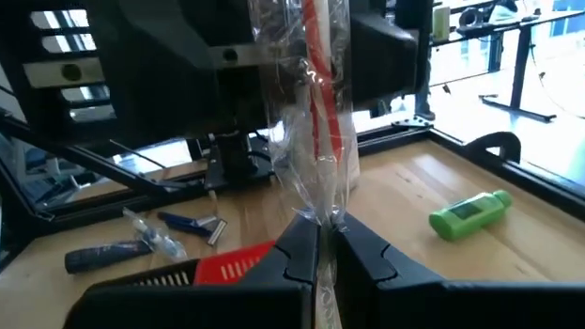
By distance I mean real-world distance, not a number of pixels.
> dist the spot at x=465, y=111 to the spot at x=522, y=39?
0.73 meters.
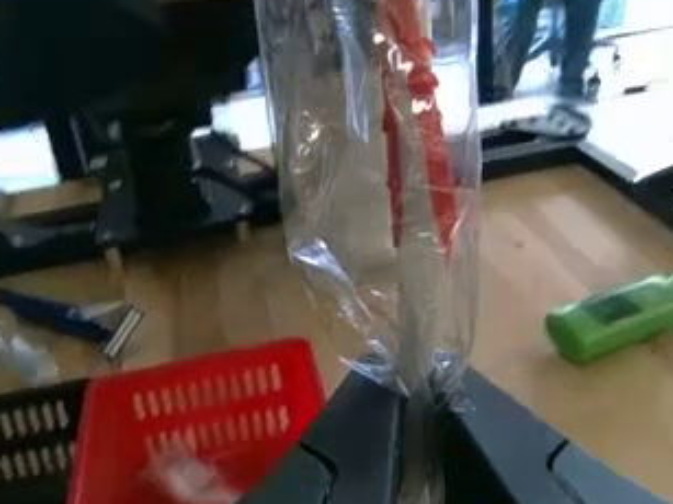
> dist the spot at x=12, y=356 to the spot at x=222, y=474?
0.19 meters.
